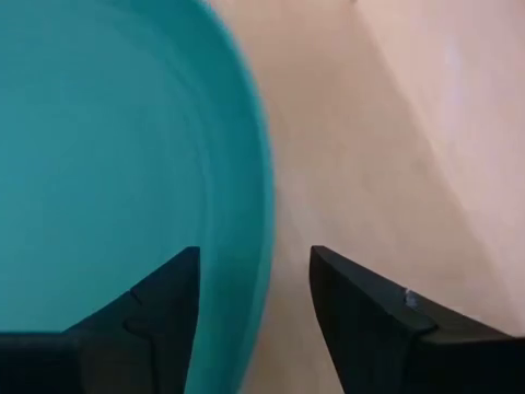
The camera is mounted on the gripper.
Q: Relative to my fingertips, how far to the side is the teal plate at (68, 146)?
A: 7.4cm to the left
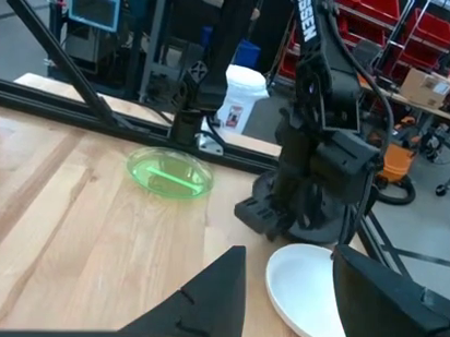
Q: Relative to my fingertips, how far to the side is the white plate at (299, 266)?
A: 5.7cm to the right
